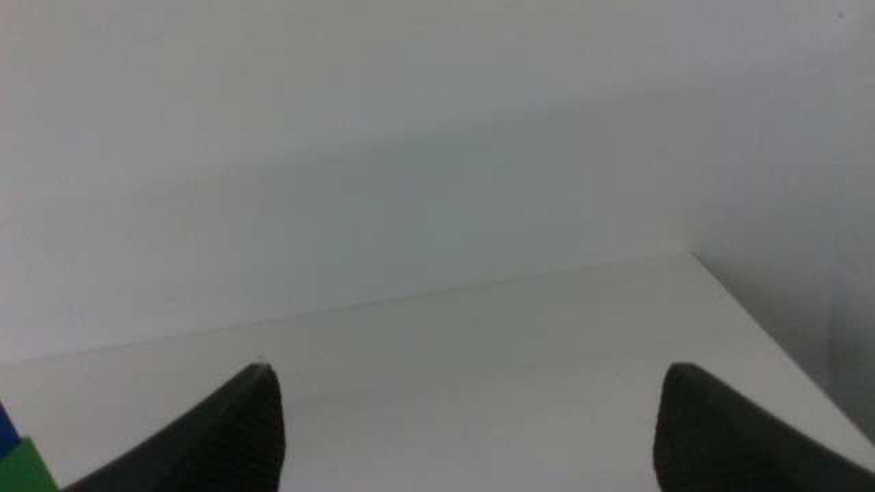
- How far sideways must you move the gripper to be aligned with the blue cube seen at (6, 427) (centimetres)?
- left by 23.9 centimeters
- Compute the distance along the gripper's forward axis from the finger tips to the blue cube seen at (6, 427). Give it in centimetres.
- 17.7 centimeters
